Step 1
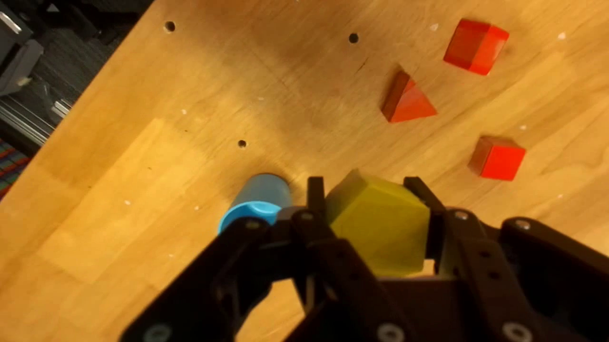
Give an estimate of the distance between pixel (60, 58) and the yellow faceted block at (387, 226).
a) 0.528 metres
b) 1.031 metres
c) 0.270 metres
b
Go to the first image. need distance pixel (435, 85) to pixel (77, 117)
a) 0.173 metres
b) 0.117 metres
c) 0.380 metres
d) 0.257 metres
c
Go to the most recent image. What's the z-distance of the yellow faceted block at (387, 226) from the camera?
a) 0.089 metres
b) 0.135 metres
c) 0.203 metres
b
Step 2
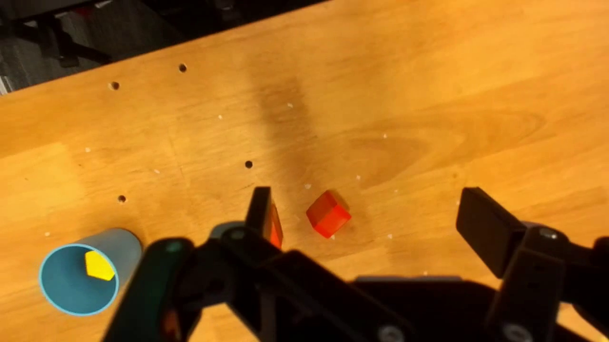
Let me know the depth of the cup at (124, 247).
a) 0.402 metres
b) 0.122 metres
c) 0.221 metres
a
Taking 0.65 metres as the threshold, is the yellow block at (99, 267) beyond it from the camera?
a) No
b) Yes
a
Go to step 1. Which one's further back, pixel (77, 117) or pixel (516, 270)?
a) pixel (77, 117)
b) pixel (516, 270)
a
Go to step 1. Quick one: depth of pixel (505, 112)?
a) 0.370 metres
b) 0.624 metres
a
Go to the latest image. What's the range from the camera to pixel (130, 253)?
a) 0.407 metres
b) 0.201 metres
a
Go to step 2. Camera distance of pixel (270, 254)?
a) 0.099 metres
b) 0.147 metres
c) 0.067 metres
a
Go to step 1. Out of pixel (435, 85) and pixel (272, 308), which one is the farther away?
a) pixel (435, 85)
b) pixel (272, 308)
b
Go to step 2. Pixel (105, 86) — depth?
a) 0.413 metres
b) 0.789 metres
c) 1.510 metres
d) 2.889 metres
a
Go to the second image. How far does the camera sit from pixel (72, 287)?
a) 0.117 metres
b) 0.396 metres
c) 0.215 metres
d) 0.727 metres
b
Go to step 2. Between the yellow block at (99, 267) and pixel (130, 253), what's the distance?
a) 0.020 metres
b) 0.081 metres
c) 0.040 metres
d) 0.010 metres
c
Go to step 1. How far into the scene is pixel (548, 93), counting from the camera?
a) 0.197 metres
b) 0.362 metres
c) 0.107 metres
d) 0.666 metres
b
